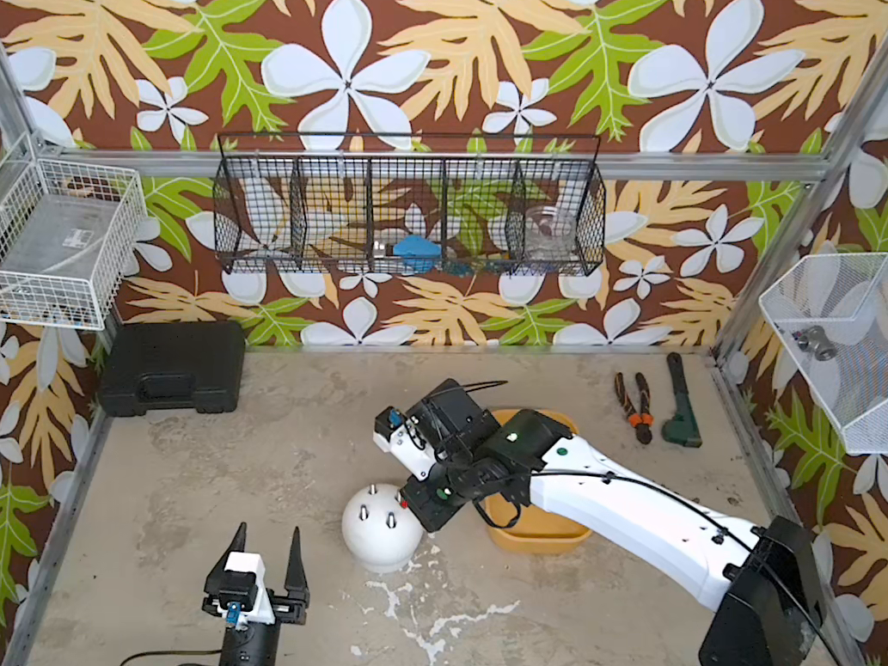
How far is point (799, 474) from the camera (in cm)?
105.2
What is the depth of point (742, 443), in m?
1.123
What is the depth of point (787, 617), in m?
0.498
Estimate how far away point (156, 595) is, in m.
0.916
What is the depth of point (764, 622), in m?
0.448
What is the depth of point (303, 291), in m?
1.170
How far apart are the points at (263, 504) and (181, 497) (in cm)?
13.5
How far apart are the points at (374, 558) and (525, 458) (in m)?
0.382
